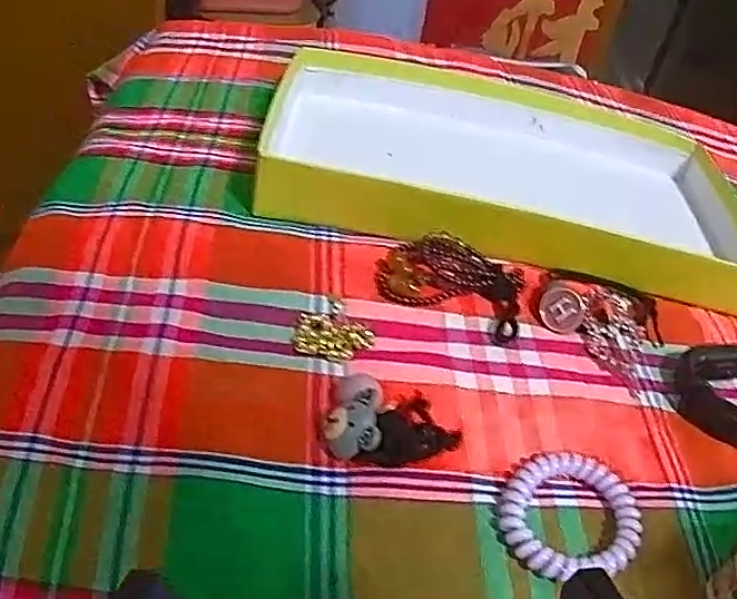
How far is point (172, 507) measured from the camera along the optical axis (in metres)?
0.20

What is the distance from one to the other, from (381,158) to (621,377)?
18.0 cm

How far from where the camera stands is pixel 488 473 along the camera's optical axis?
23.6 cm

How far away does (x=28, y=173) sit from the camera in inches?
33.76

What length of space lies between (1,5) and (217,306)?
66.5cm

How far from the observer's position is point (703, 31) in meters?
1.82

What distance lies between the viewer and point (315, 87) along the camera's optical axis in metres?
0.43

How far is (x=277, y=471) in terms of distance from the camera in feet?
0.72

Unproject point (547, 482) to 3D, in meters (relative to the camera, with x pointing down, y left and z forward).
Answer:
(0.066, -0.065, 0.237)

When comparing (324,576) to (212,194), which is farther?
(212,194)

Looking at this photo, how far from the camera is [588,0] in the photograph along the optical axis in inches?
49.96

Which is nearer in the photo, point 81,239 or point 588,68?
point 81,239

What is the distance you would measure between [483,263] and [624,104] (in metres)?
0.32

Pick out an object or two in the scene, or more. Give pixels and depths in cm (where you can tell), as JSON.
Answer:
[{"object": "round pendant", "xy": [582, 314], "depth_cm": 30.5}, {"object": "dark beaded string", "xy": [445, 269]}, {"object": "plaid tablecloth", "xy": [178, 511], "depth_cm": 20.2}, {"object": "lilac spiral hair tie", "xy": [569, 514]}]

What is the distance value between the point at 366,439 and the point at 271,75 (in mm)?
316

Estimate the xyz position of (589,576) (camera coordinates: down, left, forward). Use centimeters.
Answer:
(4.5, -3.7, 10.3)

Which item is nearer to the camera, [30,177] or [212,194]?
[212,194]

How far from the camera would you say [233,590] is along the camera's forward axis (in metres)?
0.19
